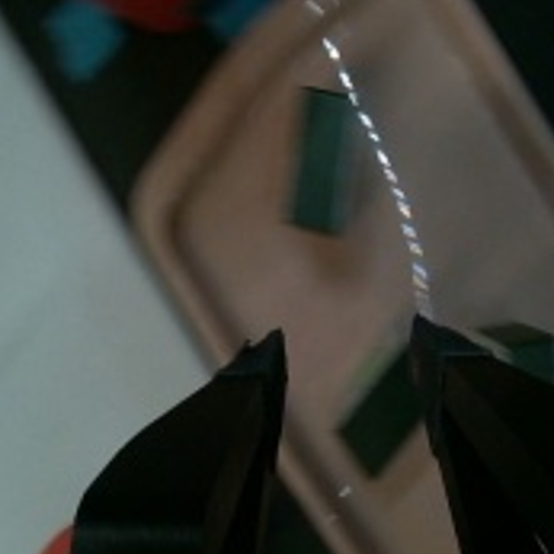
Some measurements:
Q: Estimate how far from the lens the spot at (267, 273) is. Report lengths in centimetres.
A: 21.6cm
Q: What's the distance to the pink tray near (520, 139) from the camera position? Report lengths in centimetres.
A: 20.0cm
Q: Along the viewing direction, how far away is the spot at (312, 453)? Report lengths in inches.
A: 8.4in
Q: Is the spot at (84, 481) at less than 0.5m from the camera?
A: Yes
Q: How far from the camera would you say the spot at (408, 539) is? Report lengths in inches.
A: 8.3in
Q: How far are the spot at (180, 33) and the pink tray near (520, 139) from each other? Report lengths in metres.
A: 0.146m
